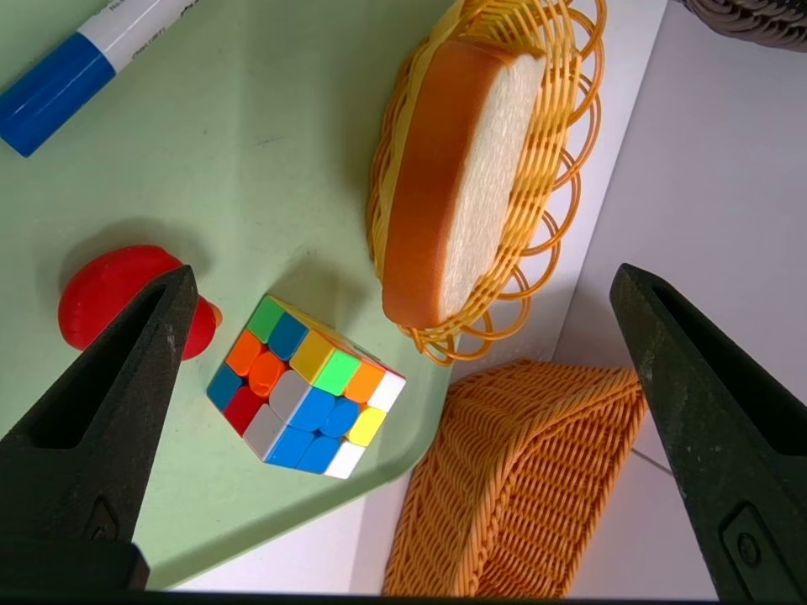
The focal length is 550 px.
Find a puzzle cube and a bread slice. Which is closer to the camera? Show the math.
Puzzle cube: at (303, 393), depth ≈ 21.7 cm
Bread slice: at (482, 78), depth ≈ 16.0 cm
Compare the depths: 16.0 < 21.7
Answer: bread slice
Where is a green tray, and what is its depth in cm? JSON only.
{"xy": [206, 162], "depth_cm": 21.0}
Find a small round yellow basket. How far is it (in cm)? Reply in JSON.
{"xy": [542, 26], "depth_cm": 24.5}
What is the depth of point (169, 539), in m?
0.278
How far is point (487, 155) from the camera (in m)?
0.179
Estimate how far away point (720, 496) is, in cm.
8.0
